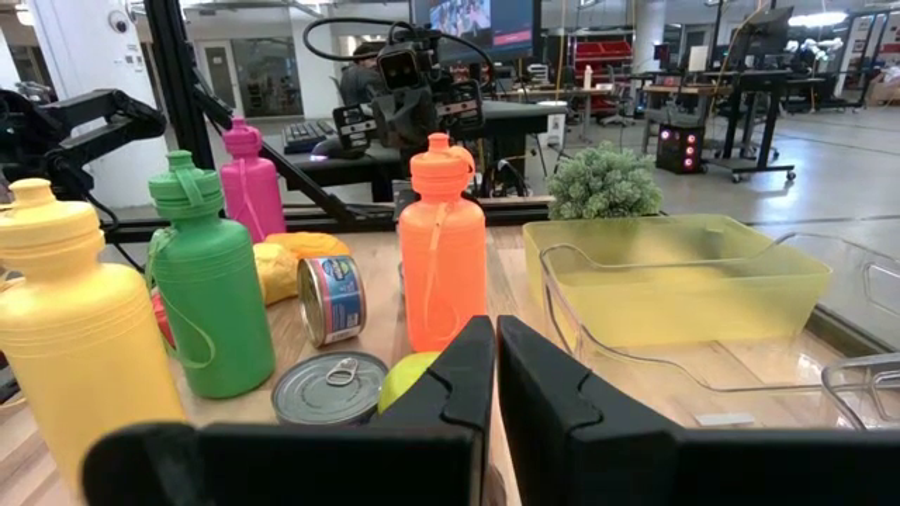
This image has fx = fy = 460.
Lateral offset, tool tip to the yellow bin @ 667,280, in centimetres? right: 17.7
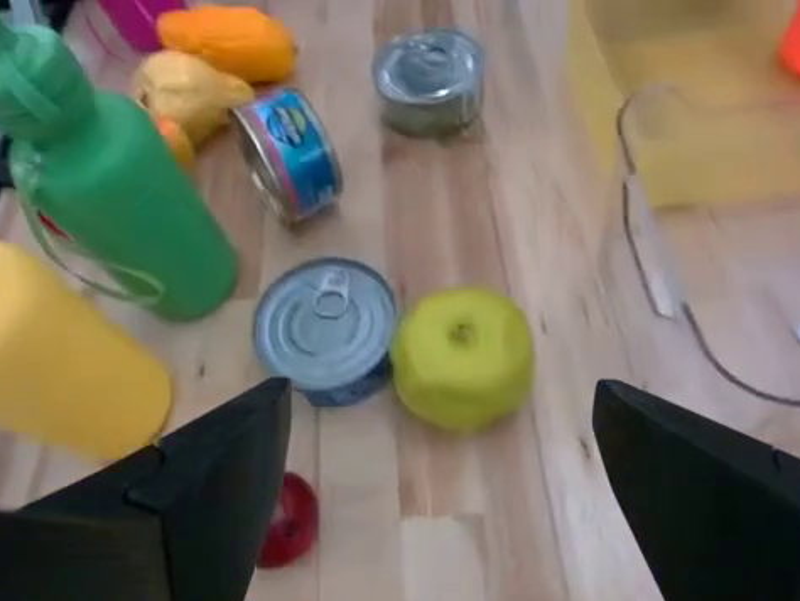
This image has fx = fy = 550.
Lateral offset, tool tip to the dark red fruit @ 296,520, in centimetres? left: 5.7
